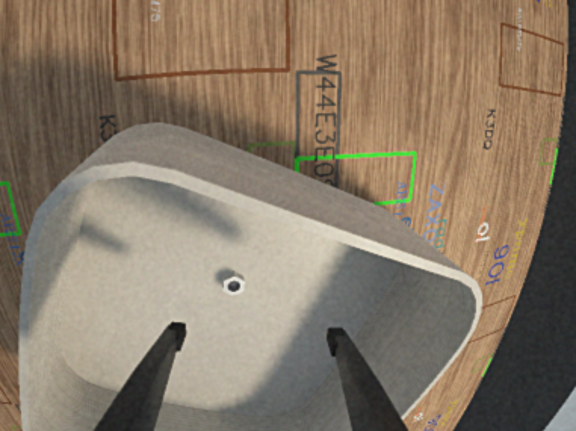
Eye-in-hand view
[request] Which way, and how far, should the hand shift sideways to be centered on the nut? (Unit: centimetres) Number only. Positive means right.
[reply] -1.3
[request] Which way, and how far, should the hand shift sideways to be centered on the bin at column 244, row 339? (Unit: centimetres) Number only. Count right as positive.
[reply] -1.0
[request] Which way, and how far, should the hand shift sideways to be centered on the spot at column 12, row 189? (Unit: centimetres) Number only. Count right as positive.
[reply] -14.5
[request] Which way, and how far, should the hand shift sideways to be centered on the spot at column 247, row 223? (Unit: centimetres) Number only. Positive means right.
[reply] -0.6
